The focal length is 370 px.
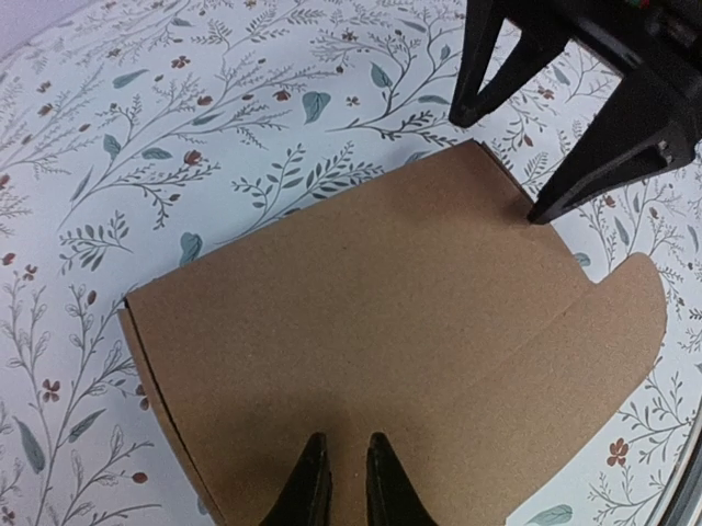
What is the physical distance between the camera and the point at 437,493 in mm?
103

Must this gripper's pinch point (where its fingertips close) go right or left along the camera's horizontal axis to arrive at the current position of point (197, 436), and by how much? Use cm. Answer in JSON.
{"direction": "left", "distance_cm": 4.9}

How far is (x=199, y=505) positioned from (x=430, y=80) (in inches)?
12.37

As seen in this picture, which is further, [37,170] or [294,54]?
[294,54]

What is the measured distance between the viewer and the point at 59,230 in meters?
0.185

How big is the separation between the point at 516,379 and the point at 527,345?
0.046ft

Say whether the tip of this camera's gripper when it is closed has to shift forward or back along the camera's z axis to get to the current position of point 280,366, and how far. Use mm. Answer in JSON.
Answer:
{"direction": "forward", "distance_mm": 25}

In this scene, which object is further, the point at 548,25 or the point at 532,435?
the point at 548,25

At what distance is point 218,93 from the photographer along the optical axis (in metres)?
0.240

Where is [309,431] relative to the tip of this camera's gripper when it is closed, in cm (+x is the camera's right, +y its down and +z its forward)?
(-1.2, 0.3, 1.7)

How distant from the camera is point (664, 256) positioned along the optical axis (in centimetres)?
22.3

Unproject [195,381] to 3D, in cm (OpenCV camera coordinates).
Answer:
(-5.1, 4.2, 11.3)

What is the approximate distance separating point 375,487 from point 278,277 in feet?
0.266

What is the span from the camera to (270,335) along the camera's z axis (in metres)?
0.122

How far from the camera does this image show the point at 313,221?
14.3 centimetres

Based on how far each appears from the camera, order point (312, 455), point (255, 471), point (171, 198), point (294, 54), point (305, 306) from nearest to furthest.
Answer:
point (312, 455) < point (255, 471) < point (305, 306) < point (171, 198) < point (294, 54)

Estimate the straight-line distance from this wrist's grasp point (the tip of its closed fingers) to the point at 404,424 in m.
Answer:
0.027

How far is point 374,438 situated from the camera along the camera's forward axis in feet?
0.287

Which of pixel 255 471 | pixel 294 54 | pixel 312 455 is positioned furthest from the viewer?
pixel 294 54

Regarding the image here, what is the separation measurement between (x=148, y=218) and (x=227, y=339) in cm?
11.6

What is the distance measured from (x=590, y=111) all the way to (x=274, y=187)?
0.296 meters

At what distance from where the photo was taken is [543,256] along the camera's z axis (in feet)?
0.471

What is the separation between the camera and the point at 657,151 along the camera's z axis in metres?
0.111

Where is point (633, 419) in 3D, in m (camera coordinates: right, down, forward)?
(0.176, 0.100, 0.169)

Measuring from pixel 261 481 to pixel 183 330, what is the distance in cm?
5.7

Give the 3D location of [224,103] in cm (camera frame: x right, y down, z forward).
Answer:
(-8.6, -10.7, 23.6)

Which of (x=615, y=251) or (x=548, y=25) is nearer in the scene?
(x=548, y=25)
